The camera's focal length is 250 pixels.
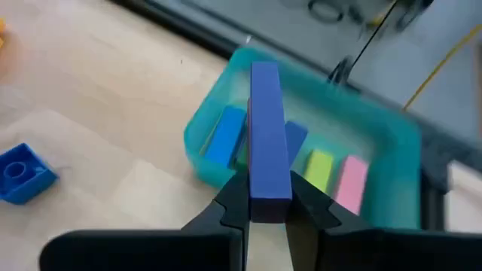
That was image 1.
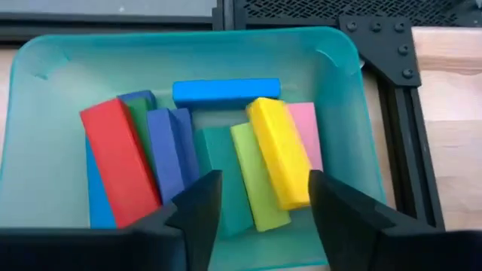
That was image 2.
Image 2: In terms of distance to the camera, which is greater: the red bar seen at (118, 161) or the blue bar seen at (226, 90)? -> The blue bar.
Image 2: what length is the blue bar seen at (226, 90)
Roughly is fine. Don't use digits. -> Seventy-three millimetres.
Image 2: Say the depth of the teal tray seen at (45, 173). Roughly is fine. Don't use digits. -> One hundred thirty-seven millimetres.
